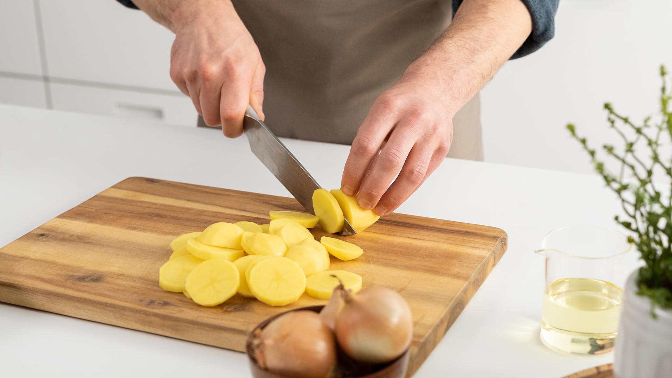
Q1. What's the end-to-end length of the glass pitcher at (583, 287) (cm)? Digits only.
A1. 11.8

Q2. i need the depth for the chef's knife at (283, 163)
In cm, please. Digits only.
A2. 114.3

Q3. From where this photo was taken, how far away is the onion at (374, 325) (cm)? Digits only.
A3. 70.9

